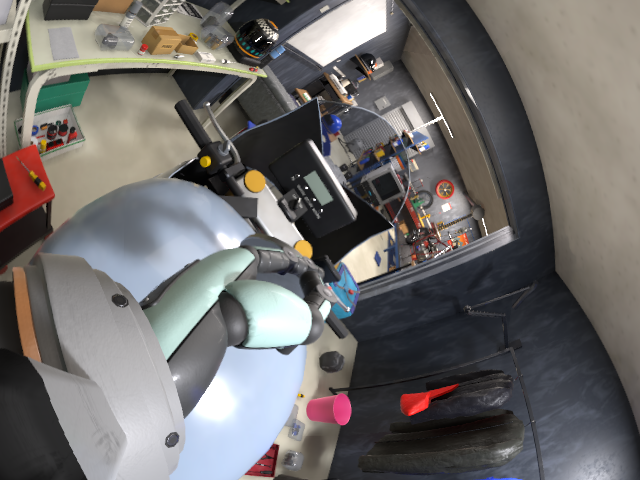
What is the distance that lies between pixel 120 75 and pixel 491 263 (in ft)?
11.575

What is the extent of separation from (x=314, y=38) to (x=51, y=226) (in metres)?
2.818

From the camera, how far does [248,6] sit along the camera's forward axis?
1.311m

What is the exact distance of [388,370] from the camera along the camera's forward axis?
84.92 inches

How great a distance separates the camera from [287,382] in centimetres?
25.7

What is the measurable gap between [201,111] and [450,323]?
3192 mm

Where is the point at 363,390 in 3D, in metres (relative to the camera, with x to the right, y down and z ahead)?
(0.424, 1.468, 2.103)

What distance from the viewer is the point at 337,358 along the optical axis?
1952mm

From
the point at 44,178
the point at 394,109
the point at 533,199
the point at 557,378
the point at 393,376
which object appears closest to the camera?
the point at 44,178

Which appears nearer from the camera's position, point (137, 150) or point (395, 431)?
point (137, 150)

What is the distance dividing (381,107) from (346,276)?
5.609 meters

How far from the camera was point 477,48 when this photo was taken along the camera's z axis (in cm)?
113.3

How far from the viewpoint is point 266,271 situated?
134 millimetres

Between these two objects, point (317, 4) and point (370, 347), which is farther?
point (370, 347)

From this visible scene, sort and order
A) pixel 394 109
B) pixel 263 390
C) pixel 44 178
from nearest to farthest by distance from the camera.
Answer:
pixel 263 390
pixel 44 178
pixel 394 109

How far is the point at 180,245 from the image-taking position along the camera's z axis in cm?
21.0

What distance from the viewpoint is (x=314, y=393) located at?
180.0cm

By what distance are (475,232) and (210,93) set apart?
813.3 cm

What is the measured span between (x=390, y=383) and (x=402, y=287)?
900 millimetres

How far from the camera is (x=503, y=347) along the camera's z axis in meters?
1.551

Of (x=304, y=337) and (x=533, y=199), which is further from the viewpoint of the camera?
(x=533, y=199)

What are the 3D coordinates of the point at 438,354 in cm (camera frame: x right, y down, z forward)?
(110.2, 106.5, 197.1)

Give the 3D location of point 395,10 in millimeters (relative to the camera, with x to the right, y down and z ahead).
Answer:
(947, -2879, 2080)
